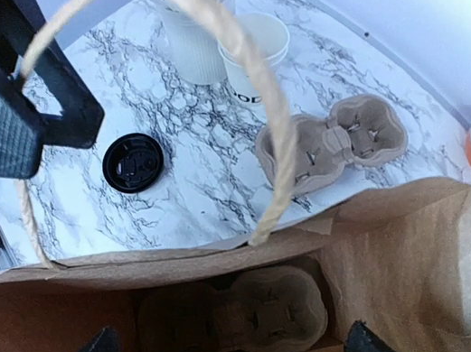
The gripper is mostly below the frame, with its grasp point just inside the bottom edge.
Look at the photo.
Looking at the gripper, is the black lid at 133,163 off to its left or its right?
left

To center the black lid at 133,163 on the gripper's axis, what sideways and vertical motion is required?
left: 138 mm / down: 71 mm

